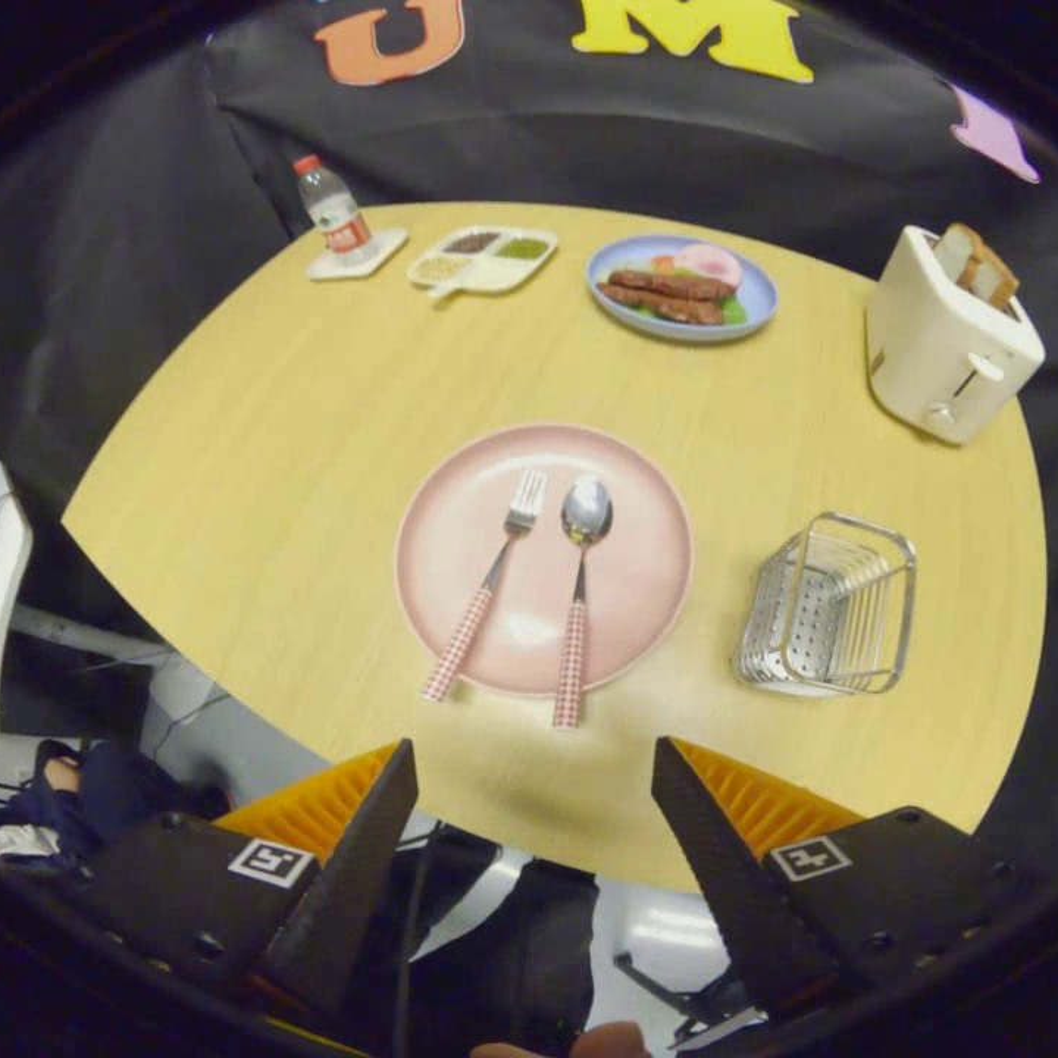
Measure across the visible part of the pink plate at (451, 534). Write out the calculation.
Real size ≈ 19.4 cm
Edge pixels: (396, 559), (691, 559)
Size in the image = 691 - 396 = 295 px
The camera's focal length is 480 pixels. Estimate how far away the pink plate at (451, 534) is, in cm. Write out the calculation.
Depth = focal length · real size / size in the image = 480 · 19.4 / 295 = 31.6 cm
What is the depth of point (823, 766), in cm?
23.2
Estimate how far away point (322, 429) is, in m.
0.381
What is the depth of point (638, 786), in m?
0.243
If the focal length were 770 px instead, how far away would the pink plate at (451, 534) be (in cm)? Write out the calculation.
Depth = focal length · real size / size in the image = 770 · 19.4 / 295 = 50.6 cm
